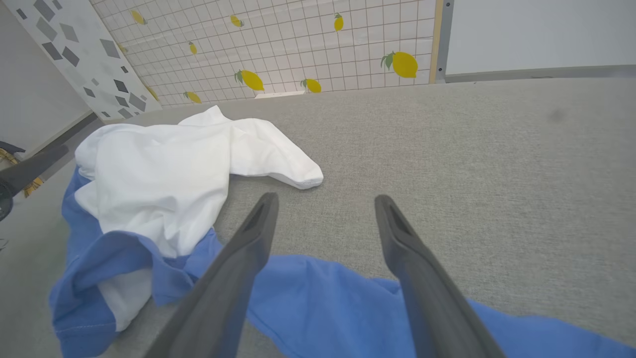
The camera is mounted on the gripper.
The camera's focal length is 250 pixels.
Operator: So how far is point x=505, y=229 from point x=150, y=147, in centimetres?
Robot: 38
Operator: What's the depth to point x=527, y=142, in centimetres?
Robot: 25
Operator: which is deeper point x=434, y=103 or point x=407, y=172
Robot: point x=434, y=103
Operator: How far do you reckon point x=407, y=172 is from point x=434, y=103, in centimetres?
Robot: 15
Operator: please estimate depth for point x=150, y=147
[centimetres]
Robot: 31
Operator: How far is point x=314, y=99 from me, looking through this camera, in centimetres?
Robot: 42
